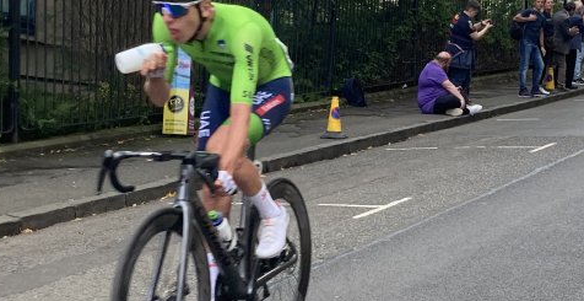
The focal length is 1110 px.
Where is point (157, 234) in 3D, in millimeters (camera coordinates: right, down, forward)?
(-571, 356, 4788)

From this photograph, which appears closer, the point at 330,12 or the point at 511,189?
the point at 511,189

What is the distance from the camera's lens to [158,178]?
11800 mm

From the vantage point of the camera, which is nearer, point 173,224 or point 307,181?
point 173,224

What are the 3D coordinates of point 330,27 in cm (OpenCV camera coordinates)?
(70, -221, 2006)

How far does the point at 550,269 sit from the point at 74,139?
7983 mm

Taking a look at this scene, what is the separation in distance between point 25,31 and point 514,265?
8.18 metres

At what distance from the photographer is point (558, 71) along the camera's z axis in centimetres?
2462

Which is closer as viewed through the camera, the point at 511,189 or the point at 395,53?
the point at 511,189

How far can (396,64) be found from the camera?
22625mm

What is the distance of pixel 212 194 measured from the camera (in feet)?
17.0

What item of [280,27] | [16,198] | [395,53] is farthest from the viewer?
[395,53]

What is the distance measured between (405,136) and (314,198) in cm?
581

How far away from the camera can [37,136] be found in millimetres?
13844

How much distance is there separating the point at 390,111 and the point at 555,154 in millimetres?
6154

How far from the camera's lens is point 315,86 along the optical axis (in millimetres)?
19799

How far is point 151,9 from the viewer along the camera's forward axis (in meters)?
15.4

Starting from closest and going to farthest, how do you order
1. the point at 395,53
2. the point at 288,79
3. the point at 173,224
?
the point at 173,224 → the point at 288,79 → the point at 395,53

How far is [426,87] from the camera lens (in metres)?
19.1

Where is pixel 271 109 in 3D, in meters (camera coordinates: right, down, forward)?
(-0.10, -0.20, 5.63)

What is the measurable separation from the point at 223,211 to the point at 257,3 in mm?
12573

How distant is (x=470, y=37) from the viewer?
777 inches

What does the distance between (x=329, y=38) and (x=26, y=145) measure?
7.98m
